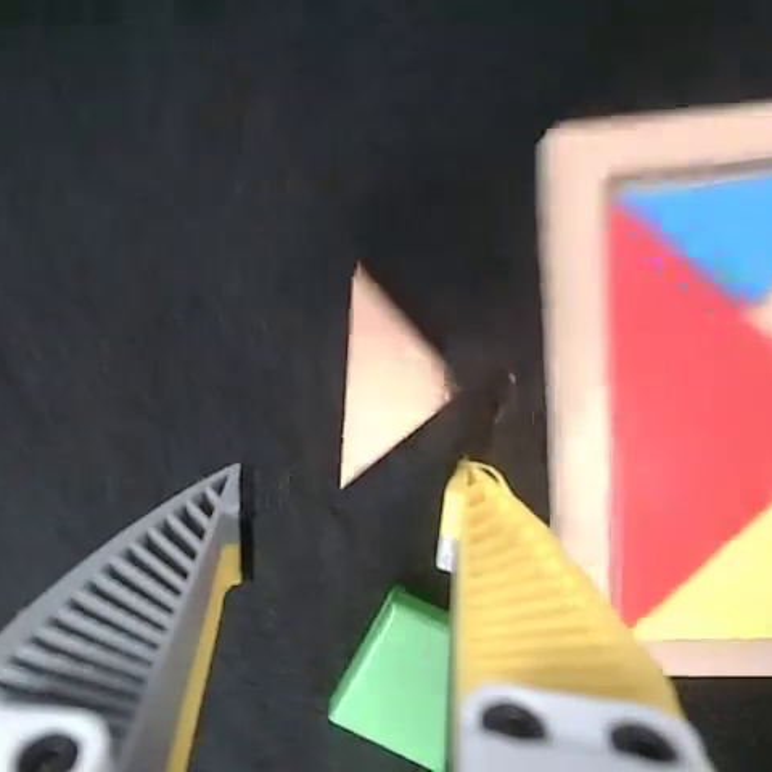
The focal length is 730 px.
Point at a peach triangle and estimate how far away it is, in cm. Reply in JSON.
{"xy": [388, 380], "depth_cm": 15.6}
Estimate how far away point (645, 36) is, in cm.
14.5
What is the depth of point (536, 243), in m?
0.154
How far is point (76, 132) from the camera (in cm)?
16.2
